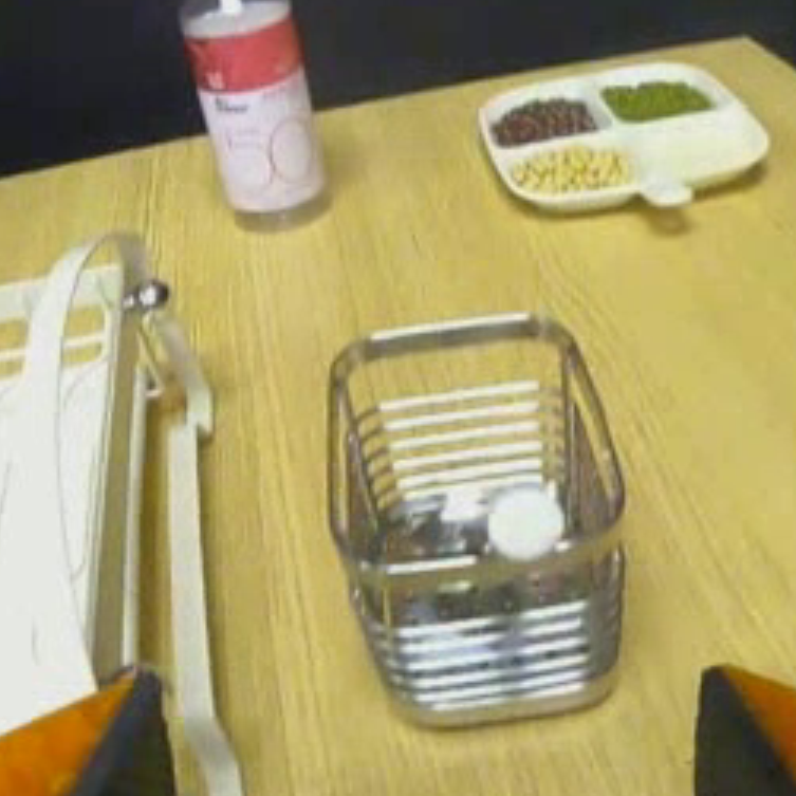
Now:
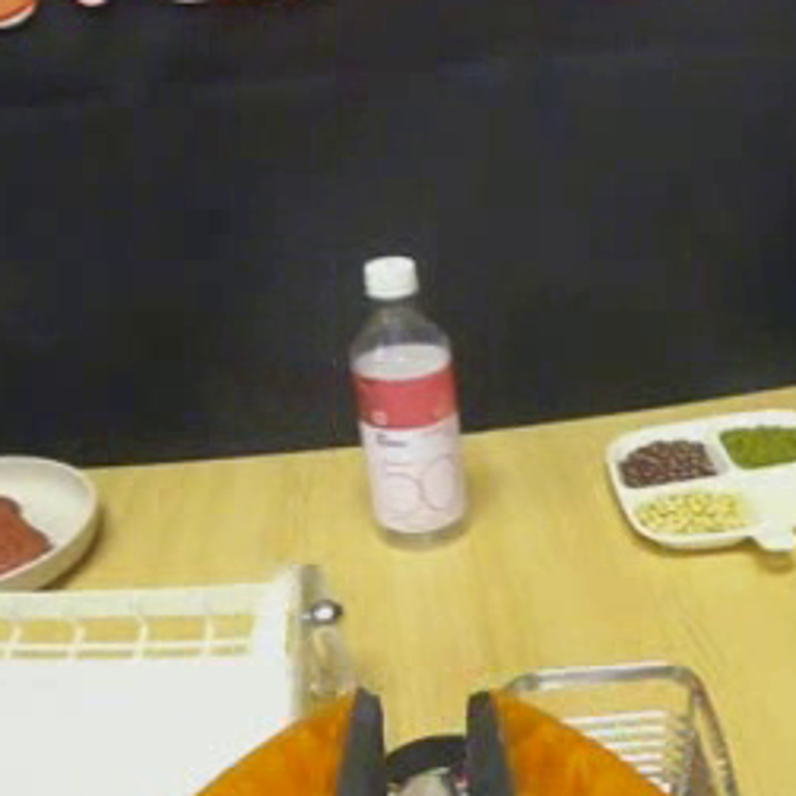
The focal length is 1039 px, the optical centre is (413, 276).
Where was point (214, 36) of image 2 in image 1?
out of view
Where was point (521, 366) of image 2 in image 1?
[381, 36]
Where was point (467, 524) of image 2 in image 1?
[328, 200]
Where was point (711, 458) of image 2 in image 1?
[592, 114]
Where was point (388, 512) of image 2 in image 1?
[239, 189]
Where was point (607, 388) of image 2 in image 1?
[477, 56]
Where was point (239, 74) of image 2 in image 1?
out of view
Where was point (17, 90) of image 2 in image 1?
out of view
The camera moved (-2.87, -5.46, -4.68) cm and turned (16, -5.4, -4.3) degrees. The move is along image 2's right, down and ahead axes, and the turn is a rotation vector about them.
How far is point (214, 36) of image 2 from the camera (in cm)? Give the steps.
In image 1: out of view, so can't triangulate
Depth ≈ 72.2 cm
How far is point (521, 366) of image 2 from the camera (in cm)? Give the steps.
In image 1: (381, 36)
Lens distortion: too large to triangulate
Depth ≈ 78.5 cm
